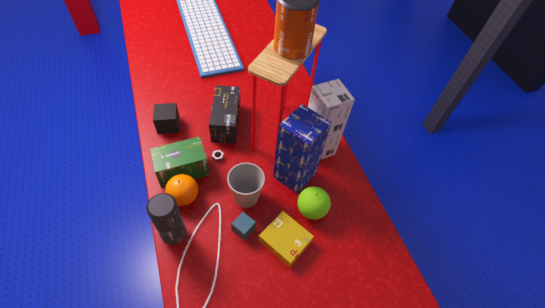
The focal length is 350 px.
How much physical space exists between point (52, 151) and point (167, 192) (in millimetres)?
1376

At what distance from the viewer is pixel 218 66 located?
1.02m

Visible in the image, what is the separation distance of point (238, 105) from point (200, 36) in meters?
0.36

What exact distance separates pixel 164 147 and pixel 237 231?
250 millimetres

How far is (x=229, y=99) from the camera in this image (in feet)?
2.85

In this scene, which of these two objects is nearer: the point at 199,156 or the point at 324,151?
the point at 199,156

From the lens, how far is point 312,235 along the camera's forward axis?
0.72 m

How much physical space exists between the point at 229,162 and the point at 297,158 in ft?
0.69

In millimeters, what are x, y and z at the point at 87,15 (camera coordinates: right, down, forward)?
(-1188, -891, 2210)

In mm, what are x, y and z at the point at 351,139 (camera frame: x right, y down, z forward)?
(439, -81, 1925)

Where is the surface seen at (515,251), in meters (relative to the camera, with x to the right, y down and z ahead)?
(1.123, 0.451, 1.597)

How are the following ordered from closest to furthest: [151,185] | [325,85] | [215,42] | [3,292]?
[325,85], [151,185], [215,42], [3,292]

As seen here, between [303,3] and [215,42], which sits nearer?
[303,3]

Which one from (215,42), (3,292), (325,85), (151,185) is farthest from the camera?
(3,292)

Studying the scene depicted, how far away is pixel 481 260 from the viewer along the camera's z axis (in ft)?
5.12

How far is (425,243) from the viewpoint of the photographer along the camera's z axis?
1.59 metres

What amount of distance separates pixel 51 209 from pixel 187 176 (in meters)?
1.19

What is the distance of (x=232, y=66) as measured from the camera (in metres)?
1.02

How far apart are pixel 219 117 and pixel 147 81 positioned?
0.988 feet

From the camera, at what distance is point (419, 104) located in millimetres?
2118

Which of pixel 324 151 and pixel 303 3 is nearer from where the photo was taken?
pixel 303 3

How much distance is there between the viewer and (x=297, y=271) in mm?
699

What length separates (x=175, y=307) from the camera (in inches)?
25.50
